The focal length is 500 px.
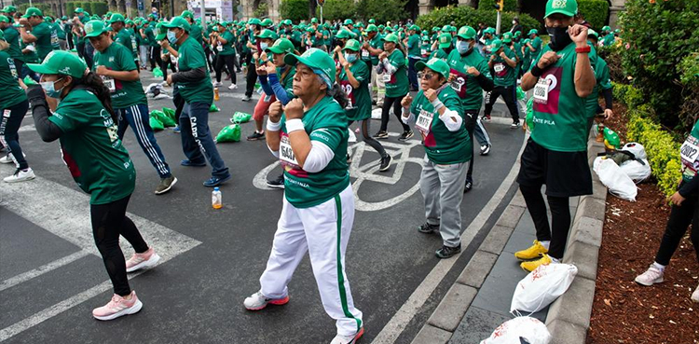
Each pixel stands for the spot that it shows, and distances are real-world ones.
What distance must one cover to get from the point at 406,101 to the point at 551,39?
1.37 meters

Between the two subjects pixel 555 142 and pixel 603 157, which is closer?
pixel 555 142

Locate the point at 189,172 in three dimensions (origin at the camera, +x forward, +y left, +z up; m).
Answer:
(7.44, 2.37, 0.00)

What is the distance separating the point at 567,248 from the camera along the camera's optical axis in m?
4.66

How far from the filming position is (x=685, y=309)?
3.62 metres

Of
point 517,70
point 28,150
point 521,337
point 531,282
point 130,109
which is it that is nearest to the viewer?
point 521,337

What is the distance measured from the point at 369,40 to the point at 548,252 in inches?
351

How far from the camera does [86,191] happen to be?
3762 mm

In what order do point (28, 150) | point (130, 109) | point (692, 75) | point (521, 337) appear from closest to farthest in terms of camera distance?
point (521, 337) < point (692, 75) < point (130, 109) < point (28, 150)

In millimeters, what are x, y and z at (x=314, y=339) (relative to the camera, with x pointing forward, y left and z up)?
(3596, 251, -1203)

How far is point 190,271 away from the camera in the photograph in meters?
4.53

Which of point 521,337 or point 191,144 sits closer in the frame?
point 521,337

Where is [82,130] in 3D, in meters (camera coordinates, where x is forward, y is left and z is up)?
(3.57, 1.90, 0.29)

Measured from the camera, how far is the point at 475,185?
699cm

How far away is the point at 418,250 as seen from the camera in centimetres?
502

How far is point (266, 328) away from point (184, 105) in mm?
4914

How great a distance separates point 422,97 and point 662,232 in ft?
8.88

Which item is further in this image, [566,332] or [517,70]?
[517,70]

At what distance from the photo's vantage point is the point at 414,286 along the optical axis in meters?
4.34

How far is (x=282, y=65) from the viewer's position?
6.34 meters

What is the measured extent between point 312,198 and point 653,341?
240cm

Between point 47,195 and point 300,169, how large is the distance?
4.85 m

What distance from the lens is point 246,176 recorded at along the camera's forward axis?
727 centimetres
